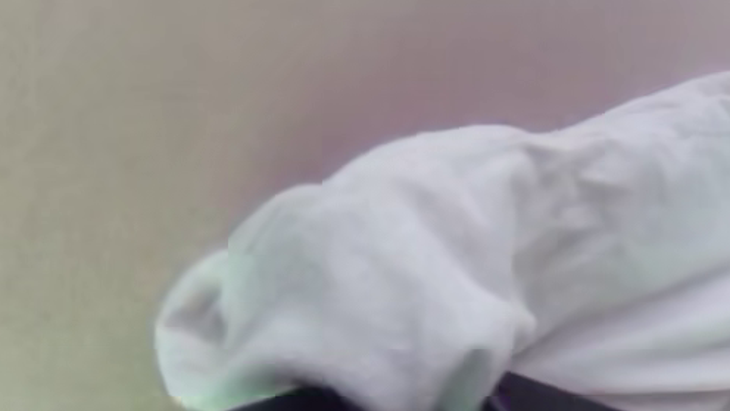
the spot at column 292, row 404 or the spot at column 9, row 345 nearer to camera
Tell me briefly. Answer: The spot at column 292, row 404, I think.
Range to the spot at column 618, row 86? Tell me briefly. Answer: It's 15.3 cm away.
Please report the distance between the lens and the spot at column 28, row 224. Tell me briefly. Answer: Approximately 11.3 cm.
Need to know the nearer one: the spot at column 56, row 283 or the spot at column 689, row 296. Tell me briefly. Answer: The closer one is the spot at column 56, row 283.
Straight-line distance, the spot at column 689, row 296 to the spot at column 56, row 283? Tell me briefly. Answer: About 18.7 cm.
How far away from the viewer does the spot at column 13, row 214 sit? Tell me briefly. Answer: The camera is 11.2 cm from the spot at column 13, row 214.
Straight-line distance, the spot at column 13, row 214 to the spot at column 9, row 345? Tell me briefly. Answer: I'd say 3.5 cm.
